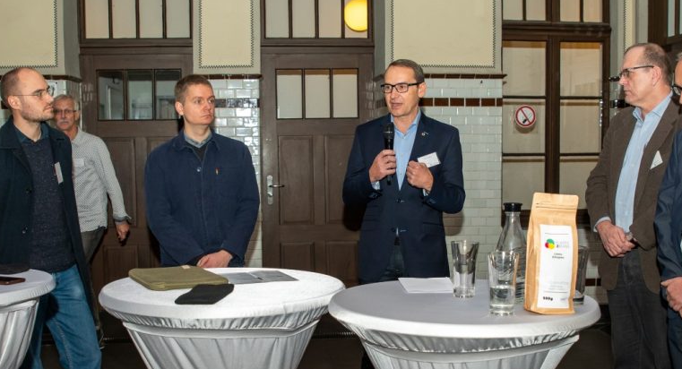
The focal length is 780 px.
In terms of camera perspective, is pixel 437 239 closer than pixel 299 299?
No

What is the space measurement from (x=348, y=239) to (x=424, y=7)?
1914mm

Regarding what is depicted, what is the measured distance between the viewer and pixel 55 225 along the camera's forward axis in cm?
328

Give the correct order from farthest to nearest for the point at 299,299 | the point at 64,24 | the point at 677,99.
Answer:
the point at 64,24
the point at 677,99
the point at 299,299

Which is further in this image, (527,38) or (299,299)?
(527,38)

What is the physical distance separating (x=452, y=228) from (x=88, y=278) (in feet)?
10.6

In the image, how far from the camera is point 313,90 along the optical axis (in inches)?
249

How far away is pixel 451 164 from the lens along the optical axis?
10.9ft

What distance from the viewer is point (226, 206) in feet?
11.3

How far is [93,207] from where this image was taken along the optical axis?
206 inches

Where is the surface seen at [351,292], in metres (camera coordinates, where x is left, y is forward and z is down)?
(-0.03, 2.35, 0.32)

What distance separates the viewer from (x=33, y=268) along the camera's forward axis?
3.17m

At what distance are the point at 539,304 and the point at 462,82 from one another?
416cm

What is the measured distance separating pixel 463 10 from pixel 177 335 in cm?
432

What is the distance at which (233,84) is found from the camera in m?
6.04

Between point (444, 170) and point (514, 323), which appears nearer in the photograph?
point (514, 323)

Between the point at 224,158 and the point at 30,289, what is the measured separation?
1178 millimetres

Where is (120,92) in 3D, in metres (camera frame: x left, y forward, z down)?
(1.75, 6.27, -0.73)

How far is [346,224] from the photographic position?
20.6ft

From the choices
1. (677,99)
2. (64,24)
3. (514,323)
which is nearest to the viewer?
(514,323)

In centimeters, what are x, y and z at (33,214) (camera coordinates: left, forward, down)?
(125, 322, 12)

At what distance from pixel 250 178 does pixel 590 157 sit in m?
3.79

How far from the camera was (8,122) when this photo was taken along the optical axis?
129 inches
